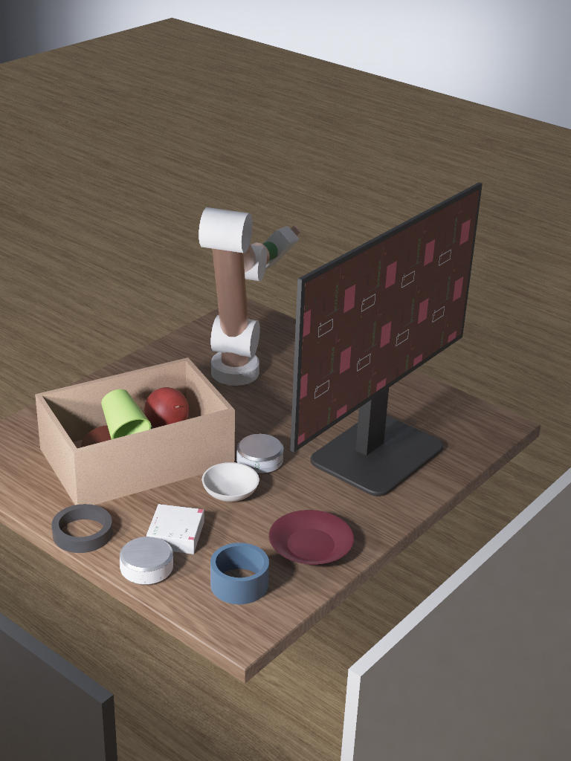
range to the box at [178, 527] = 1.98 m
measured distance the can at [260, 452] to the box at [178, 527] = 0.25 m
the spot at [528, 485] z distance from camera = 3.67 m
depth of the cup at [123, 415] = 2.09 m
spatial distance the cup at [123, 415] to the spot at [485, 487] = 1.83 m
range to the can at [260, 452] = 2.16 m
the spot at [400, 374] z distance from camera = 2.17 m
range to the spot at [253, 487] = 2.11 m
